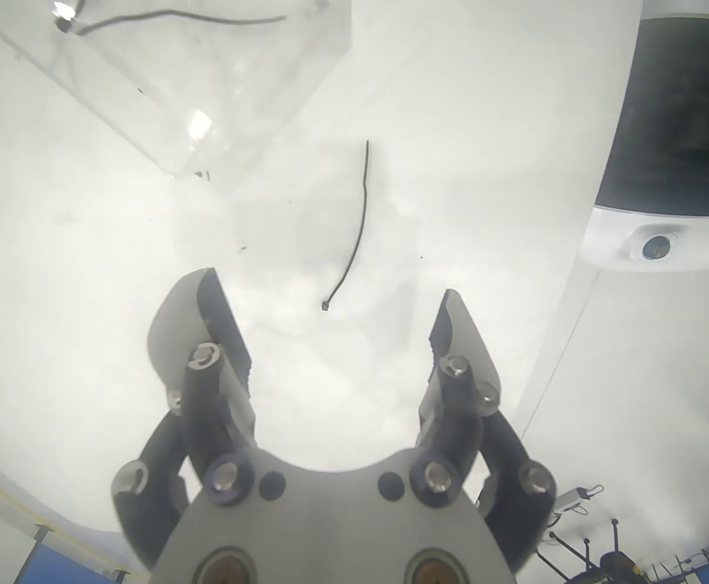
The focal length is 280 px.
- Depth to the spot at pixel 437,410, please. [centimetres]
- 8.0 centimetres.
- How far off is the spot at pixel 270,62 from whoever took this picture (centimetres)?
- 11.2 centimetres.
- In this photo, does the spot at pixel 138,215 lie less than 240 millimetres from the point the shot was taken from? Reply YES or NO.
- YES.
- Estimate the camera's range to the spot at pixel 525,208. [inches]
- 6.0 inches.
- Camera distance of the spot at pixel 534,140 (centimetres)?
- 13.5 centimetres.
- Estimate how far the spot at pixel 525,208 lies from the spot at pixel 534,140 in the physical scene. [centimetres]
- 3.4 centimetres.
